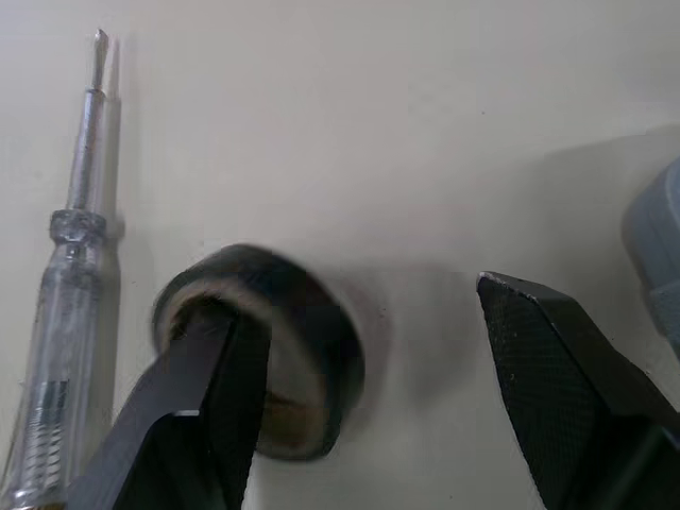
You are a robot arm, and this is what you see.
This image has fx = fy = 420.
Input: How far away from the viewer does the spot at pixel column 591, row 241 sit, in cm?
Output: 10.6 centimeters.
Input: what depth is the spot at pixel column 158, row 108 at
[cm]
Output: 12.4 centimeters.
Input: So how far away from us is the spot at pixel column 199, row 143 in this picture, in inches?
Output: 4.7 inches.
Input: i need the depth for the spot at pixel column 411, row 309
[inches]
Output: 4.0 inches.
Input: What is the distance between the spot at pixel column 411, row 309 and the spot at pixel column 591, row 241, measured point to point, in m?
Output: 0.050 meters.
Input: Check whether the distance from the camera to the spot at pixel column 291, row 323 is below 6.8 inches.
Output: Yes.
